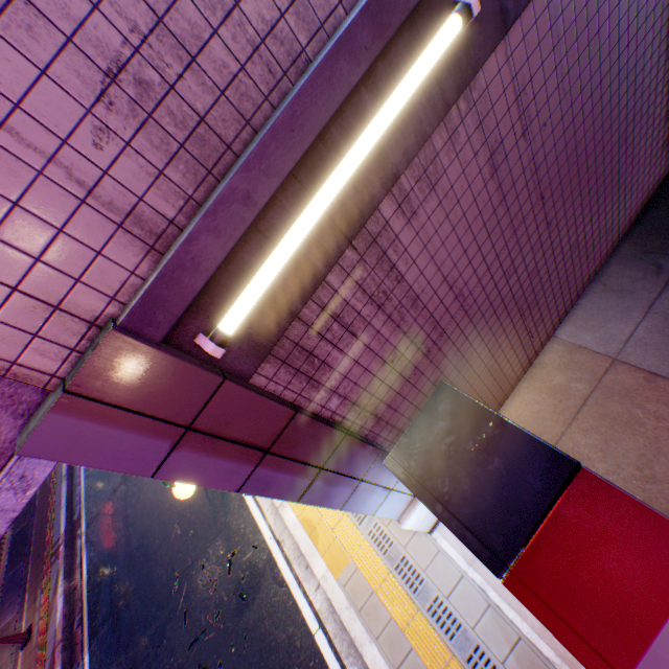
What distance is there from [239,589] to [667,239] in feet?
27.2

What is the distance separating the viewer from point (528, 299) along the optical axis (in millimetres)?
3727

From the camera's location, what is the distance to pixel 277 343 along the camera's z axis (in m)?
2.03

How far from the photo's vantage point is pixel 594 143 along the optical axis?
10.6ft

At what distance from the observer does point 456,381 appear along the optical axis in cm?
351

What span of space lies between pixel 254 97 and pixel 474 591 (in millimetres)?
4965

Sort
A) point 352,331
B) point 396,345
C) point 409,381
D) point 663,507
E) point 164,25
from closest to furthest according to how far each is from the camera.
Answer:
point 164,25 → point 352,331 → point 396,345 → point 409,381 → point 663,507

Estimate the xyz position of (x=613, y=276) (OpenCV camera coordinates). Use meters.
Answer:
(3.70, -0.77, 4.44)

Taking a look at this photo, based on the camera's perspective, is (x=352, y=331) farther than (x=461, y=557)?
No

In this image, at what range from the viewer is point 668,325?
3863mm

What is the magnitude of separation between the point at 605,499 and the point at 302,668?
4.98m

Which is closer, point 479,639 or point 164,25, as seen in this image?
point 164,25

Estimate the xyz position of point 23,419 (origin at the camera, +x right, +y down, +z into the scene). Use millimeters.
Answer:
(-1368, 375, 1472)

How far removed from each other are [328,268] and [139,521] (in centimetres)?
948

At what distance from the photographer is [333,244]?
196 centimetres

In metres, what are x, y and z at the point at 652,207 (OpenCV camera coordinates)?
(4.32, -1.72, 4.54)

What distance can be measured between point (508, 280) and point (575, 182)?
118 centimetres

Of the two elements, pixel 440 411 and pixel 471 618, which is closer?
pixel 440 411

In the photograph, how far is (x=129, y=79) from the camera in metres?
1.21

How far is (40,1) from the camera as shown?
1.03 metres

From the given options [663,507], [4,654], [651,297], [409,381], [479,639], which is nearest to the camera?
[409,381]

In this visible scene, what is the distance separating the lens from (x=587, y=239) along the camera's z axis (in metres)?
4.01

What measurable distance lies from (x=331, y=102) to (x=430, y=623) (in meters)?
5.13
